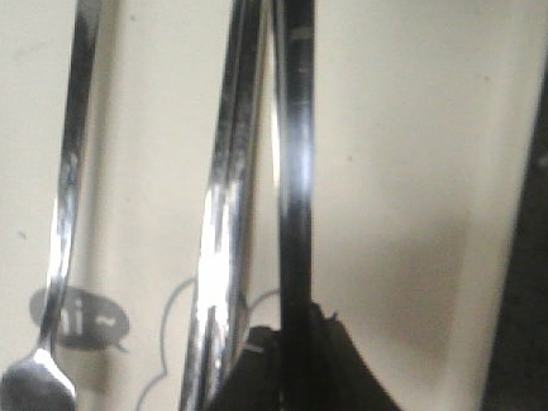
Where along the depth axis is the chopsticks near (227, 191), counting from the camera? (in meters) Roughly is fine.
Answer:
I'd estimate 0.17 m.
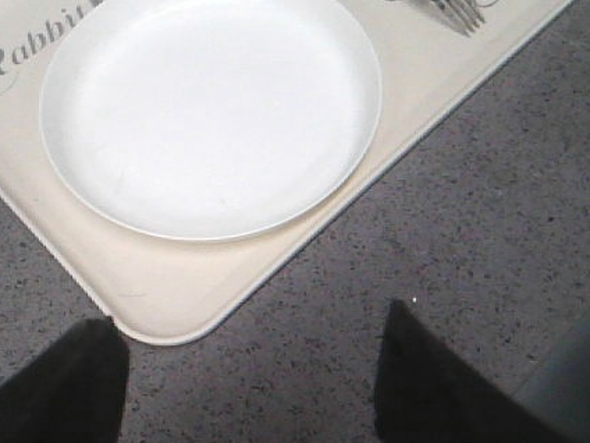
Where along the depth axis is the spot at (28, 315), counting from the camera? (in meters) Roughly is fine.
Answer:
I'd estimate 0.33 m.
